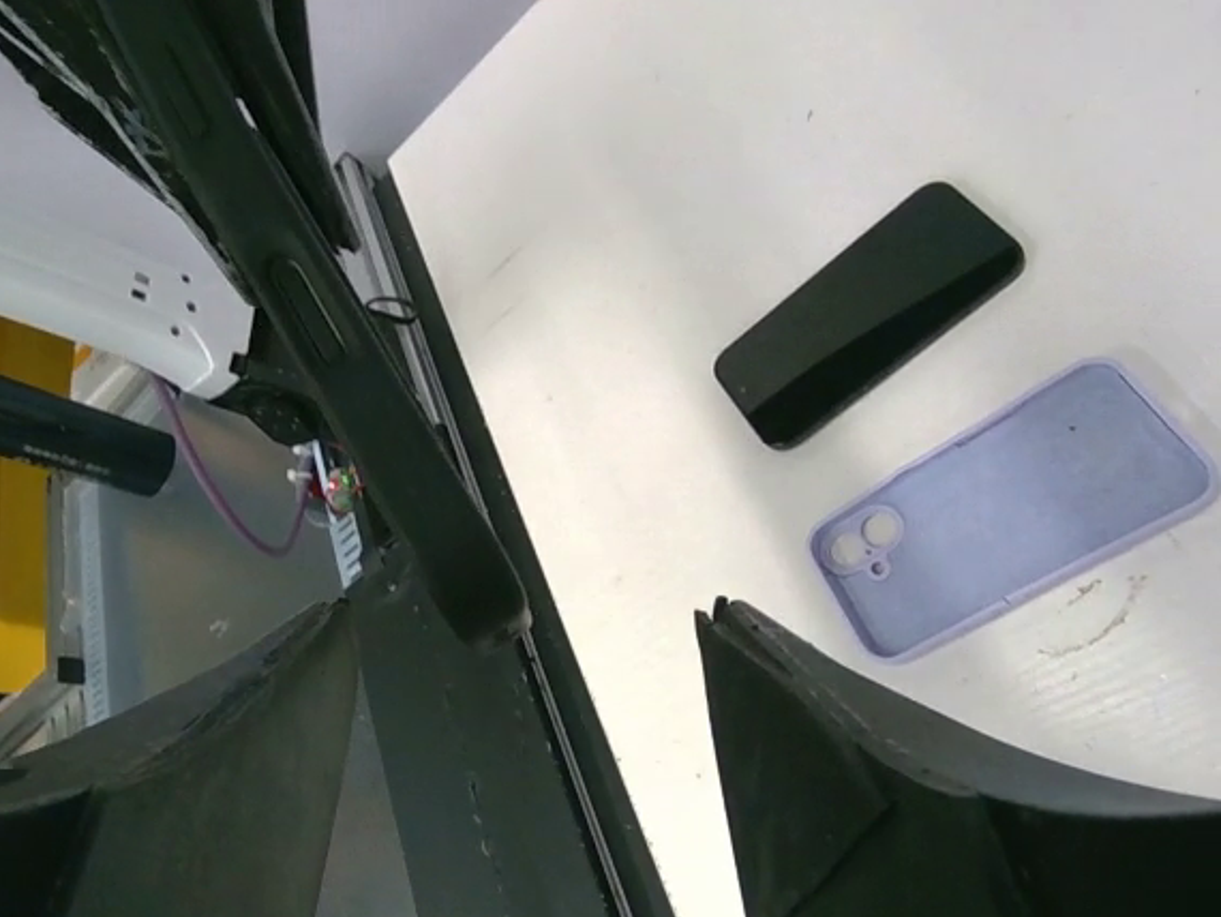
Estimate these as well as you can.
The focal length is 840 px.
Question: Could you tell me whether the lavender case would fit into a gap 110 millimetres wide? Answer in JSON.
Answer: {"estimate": true}

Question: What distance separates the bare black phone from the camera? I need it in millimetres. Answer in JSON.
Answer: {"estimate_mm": 398}

